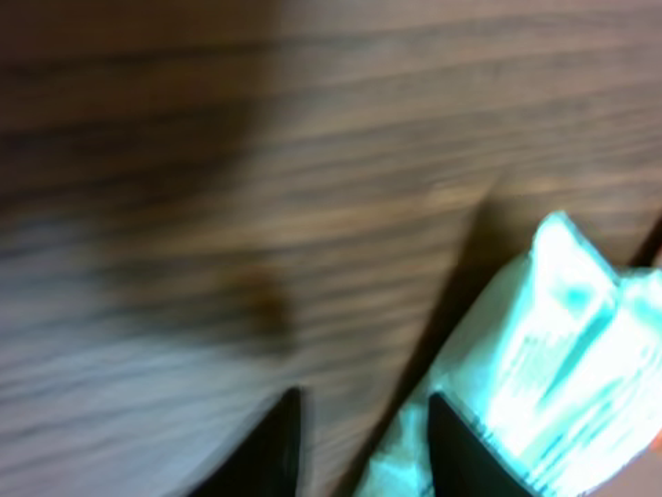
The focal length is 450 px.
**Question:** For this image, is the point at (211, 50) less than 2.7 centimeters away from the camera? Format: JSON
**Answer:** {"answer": false}

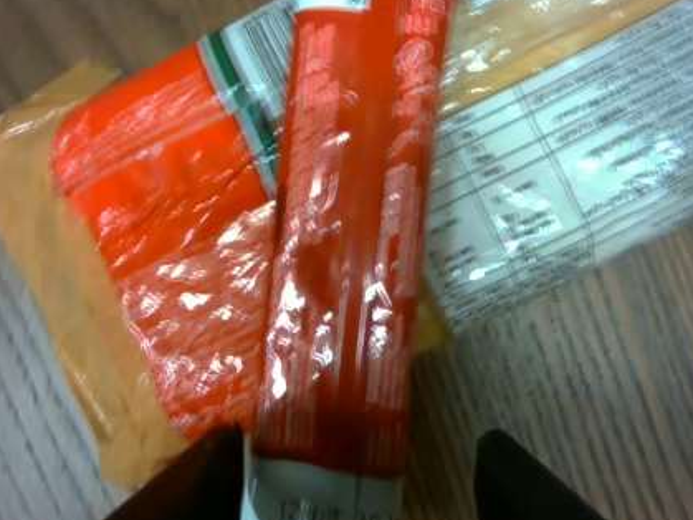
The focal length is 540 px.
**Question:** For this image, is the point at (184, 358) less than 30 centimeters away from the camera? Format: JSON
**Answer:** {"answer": true}

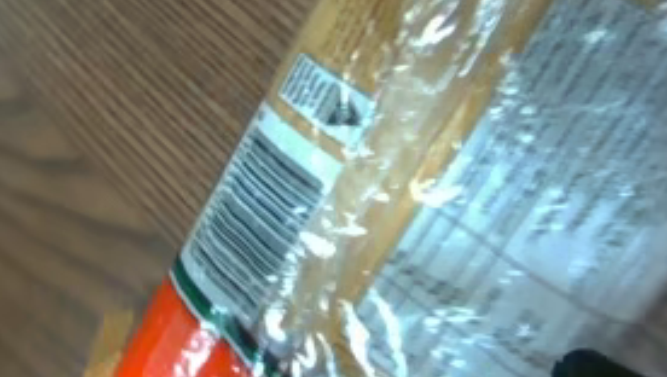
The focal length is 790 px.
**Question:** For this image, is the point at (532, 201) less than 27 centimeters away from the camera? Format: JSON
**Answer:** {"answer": true}

